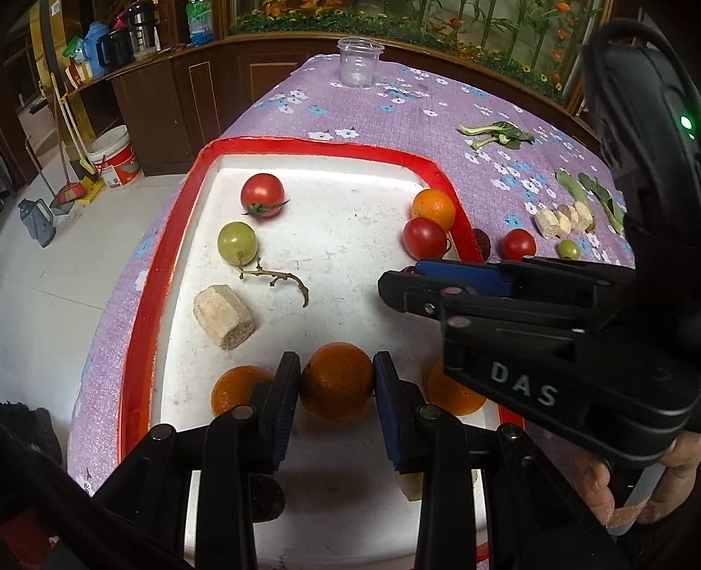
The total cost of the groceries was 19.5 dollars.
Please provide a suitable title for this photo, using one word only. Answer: Produce
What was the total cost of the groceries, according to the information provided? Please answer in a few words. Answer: 19.5 dollars
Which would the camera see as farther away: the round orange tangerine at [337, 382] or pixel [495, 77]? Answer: Between pixel [495, 77] and the round orange tangerine at [337, 382], the one that lies farther from the camera is pixel [495, 77].
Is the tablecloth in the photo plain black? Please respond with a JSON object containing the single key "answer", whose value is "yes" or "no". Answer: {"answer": "no"}
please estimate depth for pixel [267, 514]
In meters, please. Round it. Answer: From where the picture was taken, pixel [267, 514] is about 0.09 m away.
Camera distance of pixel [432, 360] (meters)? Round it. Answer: The picture puts pixel [432, 360] at a depth of 0.16 m.
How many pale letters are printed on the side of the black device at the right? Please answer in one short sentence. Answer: There are three letters printed on the device.
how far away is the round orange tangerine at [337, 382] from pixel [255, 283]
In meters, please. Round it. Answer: From pixel [255, 283] to the round orange tangerine at [337, 382] it is 0.09 m.
